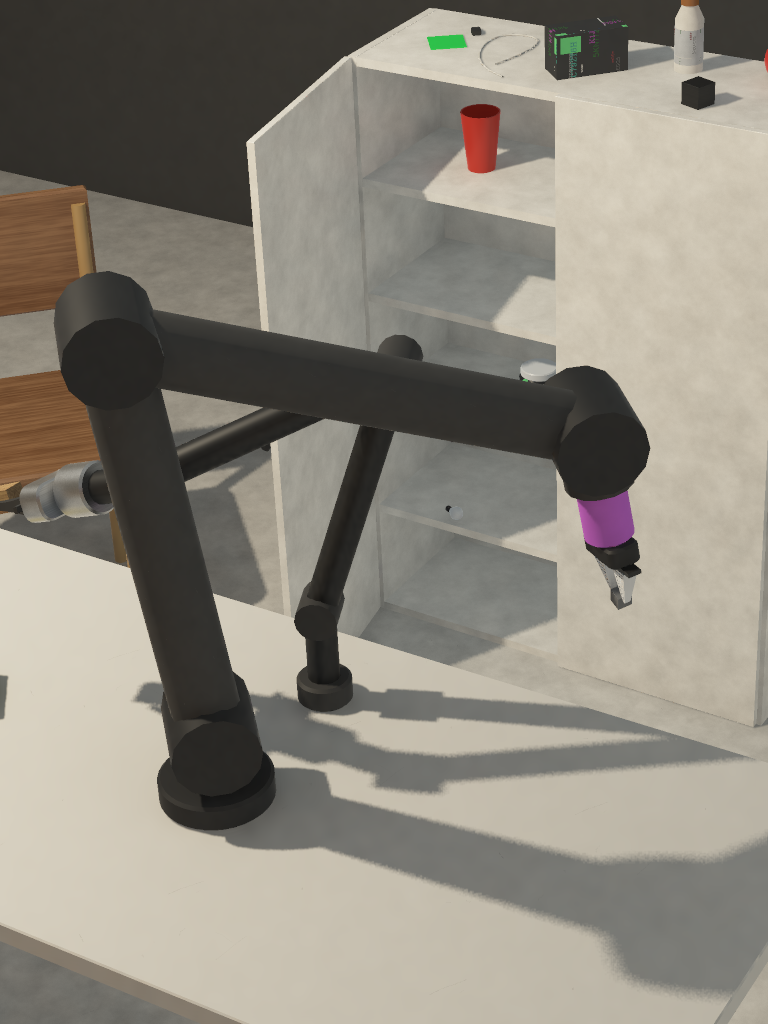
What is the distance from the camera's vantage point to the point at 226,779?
8.814 ft

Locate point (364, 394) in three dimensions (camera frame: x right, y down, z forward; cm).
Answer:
(-2.1, -12.9, 249.0)

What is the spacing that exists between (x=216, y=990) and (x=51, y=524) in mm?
2610

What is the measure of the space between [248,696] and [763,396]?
1460 mm

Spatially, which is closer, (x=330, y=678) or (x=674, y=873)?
(x=674, y=873)

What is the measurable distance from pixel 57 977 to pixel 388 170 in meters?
1.558

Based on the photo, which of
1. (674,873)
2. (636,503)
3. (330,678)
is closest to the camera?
(674,873)

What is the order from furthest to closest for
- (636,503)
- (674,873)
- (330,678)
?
1. (636,503)
2. (330,678)
3. (674,873)

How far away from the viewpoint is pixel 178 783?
2736mm

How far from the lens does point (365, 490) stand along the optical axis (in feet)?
8.987

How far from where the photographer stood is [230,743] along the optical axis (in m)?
2.661

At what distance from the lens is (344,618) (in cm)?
445.7

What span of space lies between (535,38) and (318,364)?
1.771 m

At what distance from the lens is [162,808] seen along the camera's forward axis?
9.000 ft

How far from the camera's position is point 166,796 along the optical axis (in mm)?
2720

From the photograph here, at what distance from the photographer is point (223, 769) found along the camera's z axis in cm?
267.8

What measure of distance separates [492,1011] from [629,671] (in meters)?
1.956

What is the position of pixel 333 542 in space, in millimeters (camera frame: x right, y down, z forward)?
(-62, 37, 2785)

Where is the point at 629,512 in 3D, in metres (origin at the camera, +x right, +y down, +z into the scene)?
(0.287, 0.001, 2.662)

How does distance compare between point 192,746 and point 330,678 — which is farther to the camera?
point 330,678

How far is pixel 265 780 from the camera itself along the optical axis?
273.4cm

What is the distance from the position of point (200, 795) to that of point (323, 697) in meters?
0.248
